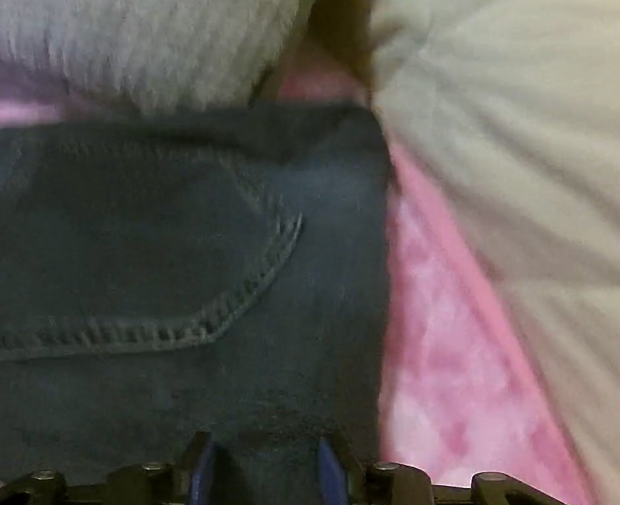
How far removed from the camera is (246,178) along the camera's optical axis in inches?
10.48

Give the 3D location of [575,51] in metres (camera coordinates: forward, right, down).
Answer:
(0.199, 0.133, -0.104)

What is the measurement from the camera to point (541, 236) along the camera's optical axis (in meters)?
0.216

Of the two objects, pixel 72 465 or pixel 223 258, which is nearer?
pixel 72 465

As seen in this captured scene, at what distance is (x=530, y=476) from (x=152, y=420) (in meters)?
0.163

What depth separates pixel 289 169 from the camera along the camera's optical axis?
0.279 m

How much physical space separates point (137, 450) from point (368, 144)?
9.23 inches

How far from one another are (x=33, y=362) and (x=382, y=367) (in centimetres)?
15.6

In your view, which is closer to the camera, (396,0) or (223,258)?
(223,258)

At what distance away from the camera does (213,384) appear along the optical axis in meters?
0.185

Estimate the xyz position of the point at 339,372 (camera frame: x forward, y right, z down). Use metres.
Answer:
(0.198, 0.013, 0.050)

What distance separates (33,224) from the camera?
8.96 inches

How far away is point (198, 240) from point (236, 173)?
55 millimetres

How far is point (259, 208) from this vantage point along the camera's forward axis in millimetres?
252

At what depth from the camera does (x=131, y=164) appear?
0.261 metres

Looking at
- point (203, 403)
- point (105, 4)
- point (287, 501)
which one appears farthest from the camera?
point (105, 4)

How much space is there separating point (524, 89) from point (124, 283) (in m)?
0.225

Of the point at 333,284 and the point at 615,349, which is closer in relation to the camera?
the point at 615,349

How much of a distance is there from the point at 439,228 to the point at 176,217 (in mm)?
151

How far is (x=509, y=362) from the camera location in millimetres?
220

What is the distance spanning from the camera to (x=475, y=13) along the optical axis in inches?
10.22

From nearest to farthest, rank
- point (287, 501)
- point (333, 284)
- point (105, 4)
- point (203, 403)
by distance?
point (287, 501)
point (203, 403)
point (333, 284)
point (105, 4)

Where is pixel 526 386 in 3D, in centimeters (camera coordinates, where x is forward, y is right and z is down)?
(21.1, 10.7, 6.1)
